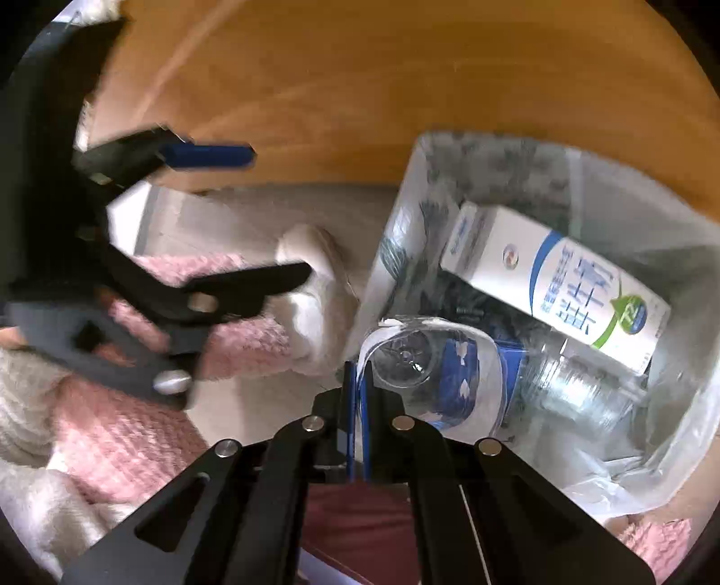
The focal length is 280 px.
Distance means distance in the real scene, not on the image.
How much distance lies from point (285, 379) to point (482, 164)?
1.517 ft

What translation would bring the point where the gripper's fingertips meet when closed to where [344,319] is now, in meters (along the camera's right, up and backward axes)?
(-0.019, 0.009, -0.224)

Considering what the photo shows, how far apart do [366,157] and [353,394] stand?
0.227 m

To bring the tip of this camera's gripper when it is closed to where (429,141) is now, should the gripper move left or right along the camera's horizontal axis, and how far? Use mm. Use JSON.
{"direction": "right", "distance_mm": 46}

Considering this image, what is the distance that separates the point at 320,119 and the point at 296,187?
0.334 meters

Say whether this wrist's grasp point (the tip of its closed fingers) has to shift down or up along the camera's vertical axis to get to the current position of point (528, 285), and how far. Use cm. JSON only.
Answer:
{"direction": "up", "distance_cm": 4.7}

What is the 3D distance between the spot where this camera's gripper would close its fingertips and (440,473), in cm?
7.5

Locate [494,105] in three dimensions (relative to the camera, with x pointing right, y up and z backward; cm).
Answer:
(7.3, 10.3, -10.8)

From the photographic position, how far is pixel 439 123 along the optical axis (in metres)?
0.147

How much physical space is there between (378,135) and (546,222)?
156mm

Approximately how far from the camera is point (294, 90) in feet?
0.466

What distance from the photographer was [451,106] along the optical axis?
0.410 ft

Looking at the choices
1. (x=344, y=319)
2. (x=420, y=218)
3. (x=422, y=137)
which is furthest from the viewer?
(x=344, y=319)

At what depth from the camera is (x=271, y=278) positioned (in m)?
0.112

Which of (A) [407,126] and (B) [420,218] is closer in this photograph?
(A) [407,126]

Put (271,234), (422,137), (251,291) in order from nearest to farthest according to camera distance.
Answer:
1. (251,291)
2. (422,137)
3. (271,234)

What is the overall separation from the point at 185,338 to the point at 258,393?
0.506 meters

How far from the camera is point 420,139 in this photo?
16.2 centimetres

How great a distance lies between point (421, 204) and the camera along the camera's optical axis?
0.189 meters

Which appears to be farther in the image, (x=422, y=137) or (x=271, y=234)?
(x=271, y=234)

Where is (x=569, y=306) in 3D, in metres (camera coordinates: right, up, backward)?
(0.164, -0.006, -0.169)

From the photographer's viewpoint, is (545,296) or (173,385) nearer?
(173,385)

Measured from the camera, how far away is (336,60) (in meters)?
0.105

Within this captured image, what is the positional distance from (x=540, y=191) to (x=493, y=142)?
0.183 feet

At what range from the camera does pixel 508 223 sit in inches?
7.54

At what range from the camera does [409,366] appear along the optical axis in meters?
0.154

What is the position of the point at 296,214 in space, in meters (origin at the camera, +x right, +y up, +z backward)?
(-0.114, 0.154, -0.490)
